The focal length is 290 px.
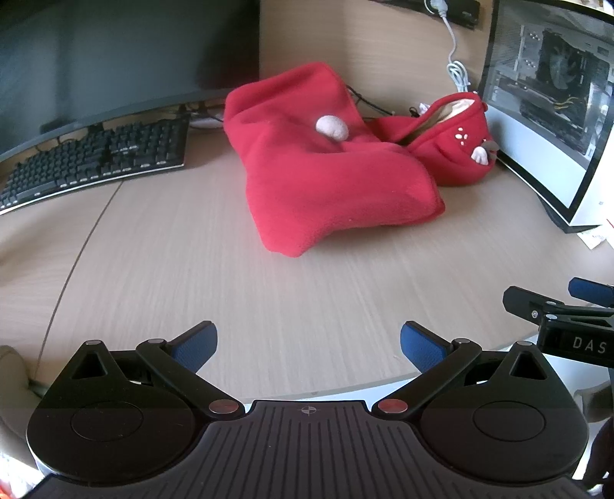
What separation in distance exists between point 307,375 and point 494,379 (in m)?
0.141

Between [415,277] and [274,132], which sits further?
[274,132]

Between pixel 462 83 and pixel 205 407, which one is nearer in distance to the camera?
pixel 205 407

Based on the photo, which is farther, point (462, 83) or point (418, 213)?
point (462, 83)

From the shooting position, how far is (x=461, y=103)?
37.2 cm

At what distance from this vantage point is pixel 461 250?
11.35 inches

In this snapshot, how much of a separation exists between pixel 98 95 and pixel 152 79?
10.9 centimetres

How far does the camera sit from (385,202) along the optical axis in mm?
244

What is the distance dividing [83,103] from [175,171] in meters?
0.253

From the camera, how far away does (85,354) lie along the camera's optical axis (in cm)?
7.1

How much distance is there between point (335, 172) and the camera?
0.255 m

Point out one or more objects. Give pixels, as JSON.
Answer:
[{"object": "PC case", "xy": [537, 96]}]

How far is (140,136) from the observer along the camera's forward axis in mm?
399

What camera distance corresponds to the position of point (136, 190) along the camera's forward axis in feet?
1.148

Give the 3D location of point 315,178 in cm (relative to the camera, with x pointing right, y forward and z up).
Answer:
(1.2, 25.5, 6.7)

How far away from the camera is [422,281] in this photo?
9.91 inches

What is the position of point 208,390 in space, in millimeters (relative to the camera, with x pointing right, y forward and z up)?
(-25, 68, -36)

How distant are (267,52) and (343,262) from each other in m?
0.471
